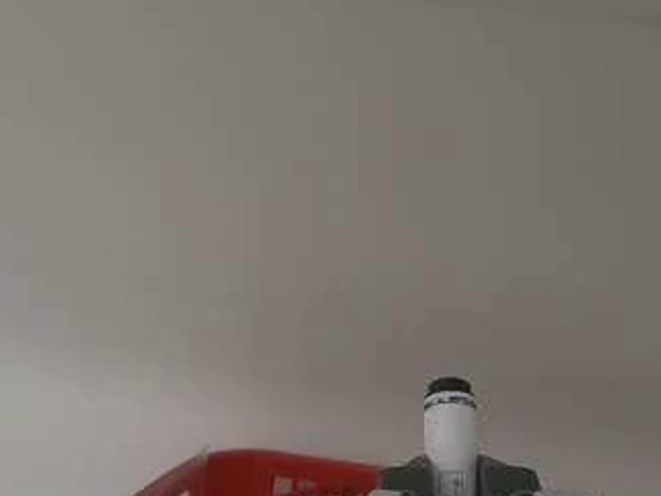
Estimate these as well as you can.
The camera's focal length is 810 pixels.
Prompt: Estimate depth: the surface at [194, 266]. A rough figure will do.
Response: 0.39 m.

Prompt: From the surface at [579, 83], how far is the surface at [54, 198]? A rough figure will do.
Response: 0.25 m.

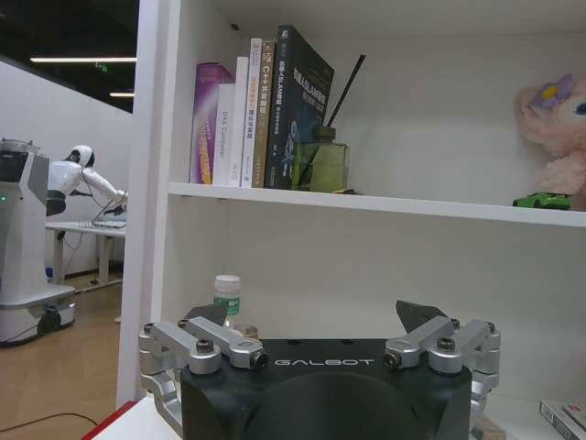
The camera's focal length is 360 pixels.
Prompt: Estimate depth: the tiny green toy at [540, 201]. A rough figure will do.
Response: 0.47 m.

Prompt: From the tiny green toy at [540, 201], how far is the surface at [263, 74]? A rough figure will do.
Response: 0.44 m.

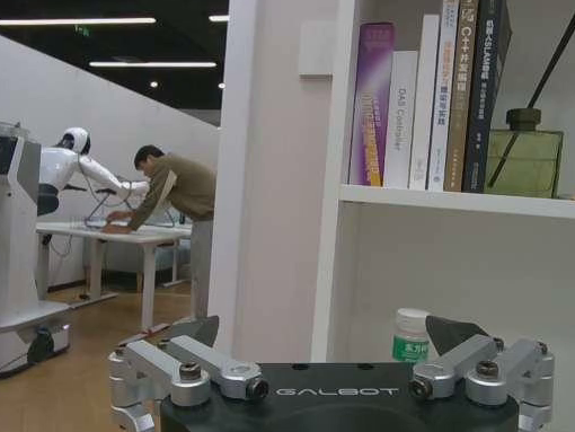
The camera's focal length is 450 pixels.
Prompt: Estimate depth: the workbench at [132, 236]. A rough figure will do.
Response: 3.01 m.

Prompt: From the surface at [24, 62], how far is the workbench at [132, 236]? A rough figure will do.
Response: 1.92 m.

